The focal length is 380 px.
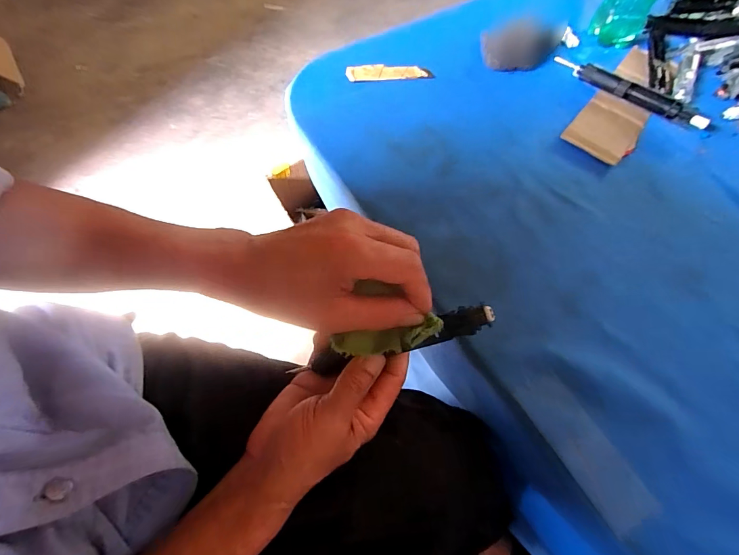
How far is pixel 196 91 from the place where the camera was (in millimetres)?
1349

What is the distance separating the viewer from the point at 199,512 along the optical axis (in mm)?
266

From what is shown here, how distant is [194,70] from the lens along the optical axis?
54.45 inches

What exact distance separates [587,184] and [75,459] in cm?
51.3

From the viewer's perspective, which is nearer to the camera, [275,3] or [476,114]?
[476,114]

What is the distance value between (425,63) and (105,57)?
151.5cm

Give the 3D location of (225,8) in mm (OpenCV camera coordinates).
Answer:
(-579, -1078, 1521)

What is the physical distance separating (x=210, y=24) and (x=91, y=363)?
1.64 meters

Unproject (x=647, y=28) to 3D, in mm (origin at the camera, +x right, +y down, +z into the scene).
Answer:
(374, -335, 511)

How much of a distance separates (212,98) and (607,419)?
1.48m

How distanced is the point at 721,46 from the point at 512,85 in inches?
11.44

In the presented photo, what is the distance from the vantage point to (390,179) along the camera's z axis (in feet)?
1.31

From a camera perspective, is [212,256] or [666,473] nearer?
[212,256]

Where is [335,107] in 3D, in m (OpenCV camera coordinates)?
(-0.040, -0.199, 0.446)

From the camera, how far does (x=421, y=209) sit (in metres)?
0.39

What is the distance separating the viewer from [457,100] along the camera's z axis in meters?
0.46

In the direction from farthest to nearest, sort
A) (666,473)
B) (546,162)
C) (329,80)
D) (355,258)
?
1. (329,80)
2. (546,162)
3. (666,473)
4. (355,258)

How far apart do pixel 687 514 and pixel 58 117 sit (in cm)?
175.0

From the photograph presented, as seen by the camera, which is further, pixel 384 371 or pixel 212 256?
pixel 384 371

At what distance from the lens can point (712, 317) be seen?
1.138ft

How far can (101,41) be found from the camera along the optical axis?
4.741ft

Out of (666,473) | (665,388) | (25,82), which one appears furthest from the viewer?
(25,82)

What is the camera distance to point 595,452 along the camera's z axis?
28.7 cm
